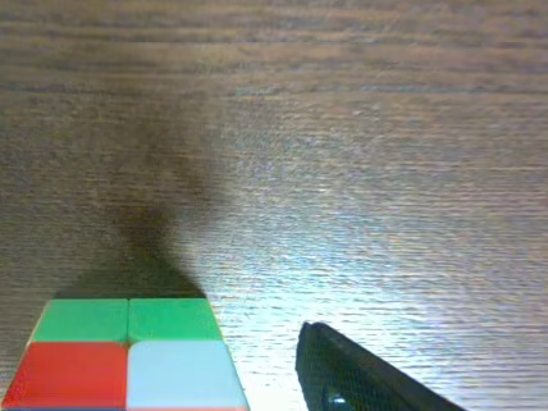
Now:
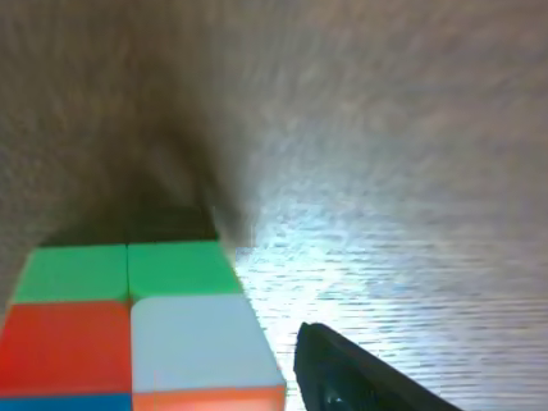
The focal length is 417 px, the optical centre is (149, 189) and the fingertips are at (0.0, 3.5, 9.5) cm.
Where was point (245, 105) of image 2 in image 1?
[240, 190]
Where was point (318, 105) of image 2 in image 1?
[301, 191]
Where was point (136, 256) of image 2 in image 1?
[135, 309]
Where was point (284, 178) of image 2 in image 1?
[277, 249]
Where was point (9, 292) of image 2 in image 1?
[29, 331]
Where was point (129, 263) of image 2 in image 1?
[130, 314]
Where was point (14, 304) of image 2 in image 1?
[33, 341]
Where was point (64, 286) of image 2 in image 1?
[79, 330]
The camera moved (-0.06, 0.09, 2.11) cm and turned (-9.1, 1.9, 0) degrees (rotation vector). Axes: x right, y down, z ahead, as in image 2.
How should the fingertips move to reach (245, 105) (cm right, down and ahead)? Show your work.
In image 1: (240, 190)
Lens distortion: small
Corrected for the turn = (240, 190) rotated by (9.1, -1.9, 0) degrees = (227, 123)
Shift in x = 227 - 245 = -18 px
Pixels from centre = 227 - 149 = 78 px
Depth = (focal length * move right - pixels from centre * move ahead) / shift = (417 * (-0.06) - 78 * 2.11) / (-18) = (-25.02 - 164.58) / (-18) = -189.6 / (-18) = 10.5 cm
Right of the camera = (x - centre x) * depth / focal length = (245 - 149) * 10.5 / 417 = 2.4 cm
Down from the camera = (y - centre y) * depth / focal length = (105 - 189) * 10.5 / 417 = -2.1 cm
From the fingertips = (right, down, depth) - fingertips = (2.4, -2.1, 10.5) - (0.0, 3.5, 9.5) = (2.4, -5.6, 1.0) cm
Would closing now pinch that exact spot? no
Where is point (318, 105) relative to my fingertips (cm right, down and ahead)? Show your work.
In image 1: (301, 191)
Lens distortion: small
Corrected for the turn = (301, 191) rotated by (9.1, -1.9, 0) degrees = (287, 125)
Shift in x = 287 - 318 = -31 px
Pixels from centre = 287 - 149 = 138 px
Depth = (focal length * move right - pixels from centre * move ahead) / shift = (417 * (-0.06) - 138 * 2.11) / (-31) = (-25.02 - 291.18) / (-31) = -316.2 / (-31) = 10.2 cm
Right of the camera = (x - centre x) * depth / focal length = (318 - 149) * 10.2 / 417 = 4.1 cm
Down from the camera = (y - centre y) * depth / focal length = (105 - 189) * 10.2 / 417 = -2.1 cm
From the fingertips = (right, down, depth) - fingertips = (4.1, -2.1, 10.2) - (0.0, 3.5, 9.5) = (4.1, -5.6, 0.7) cm
Would closing now pinch that exact spot? no
